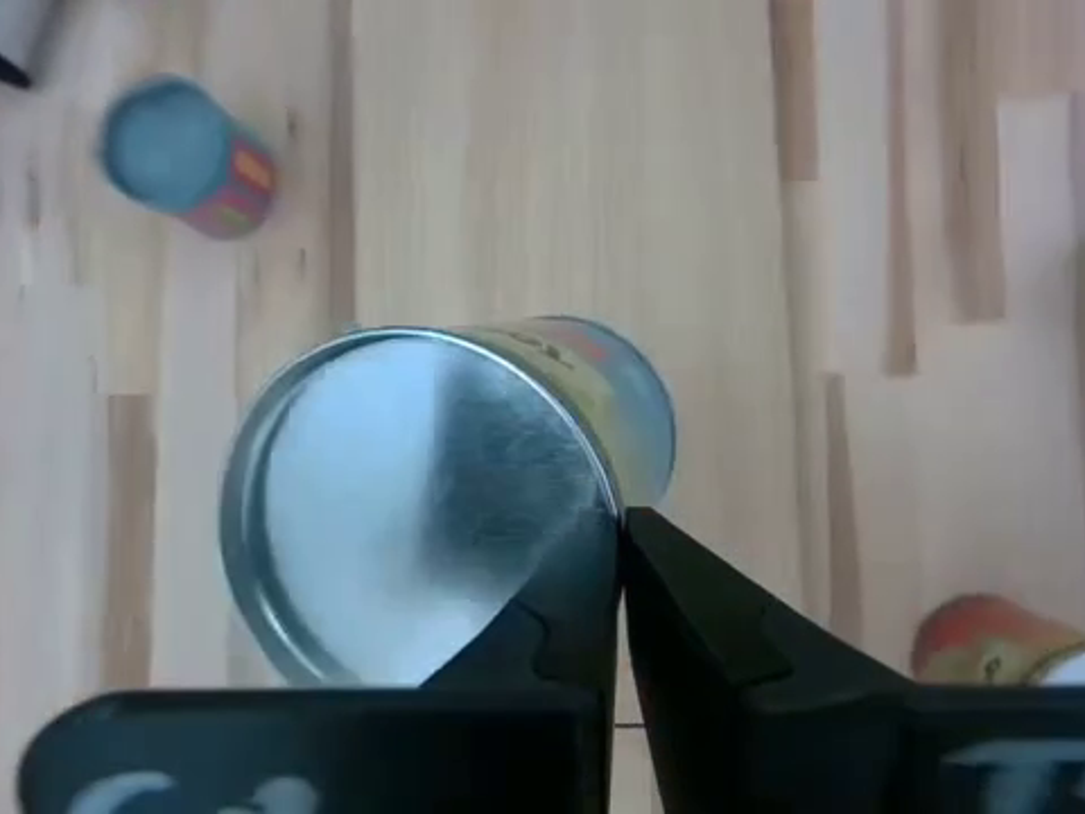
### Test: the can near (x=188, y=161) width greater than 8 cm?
nope

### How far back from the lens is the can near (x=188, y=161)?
35.5 cm

